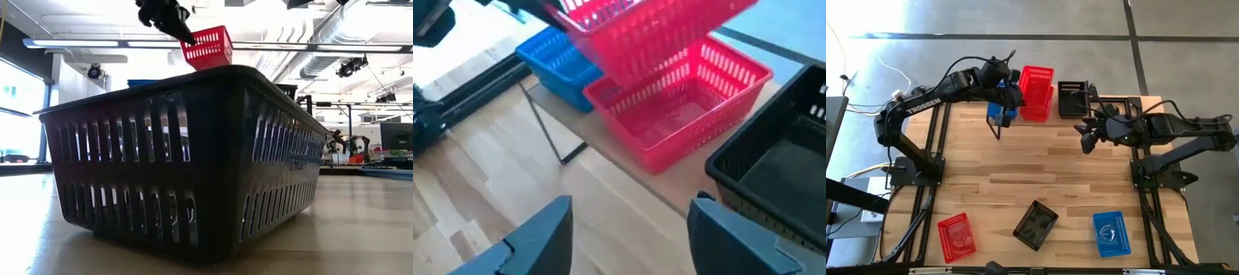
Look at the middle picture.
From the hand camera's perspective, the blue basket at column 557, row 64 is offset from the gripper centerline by four millimetres up.
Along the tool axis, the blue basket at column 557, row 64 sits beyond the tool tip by three hundred fifty-two millimetres.
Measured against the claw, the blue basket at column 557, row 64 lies left.
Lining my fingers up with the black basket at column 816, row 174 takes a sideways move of one hundred eighty-two millimetres right.
